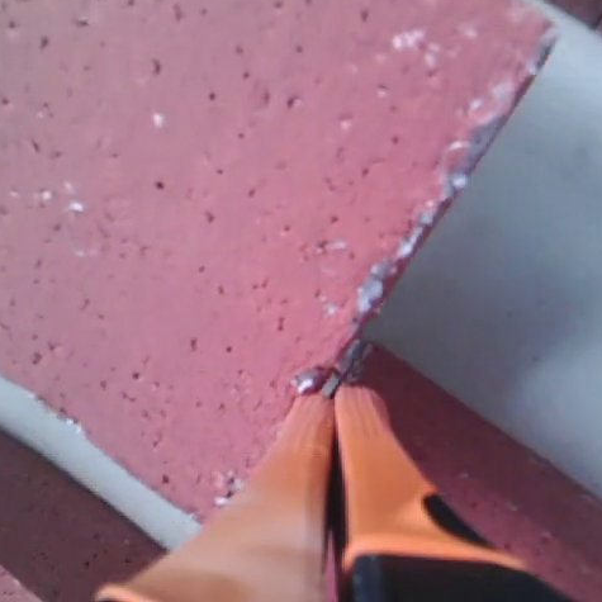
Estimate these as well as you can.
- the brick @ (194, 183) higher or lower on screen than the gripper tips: higher
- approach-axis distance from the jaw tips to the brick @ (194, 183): 27 mm
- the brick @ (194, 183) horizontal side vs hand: left
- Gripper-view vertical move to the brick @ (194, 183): up
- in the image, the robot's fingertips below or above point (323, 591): above
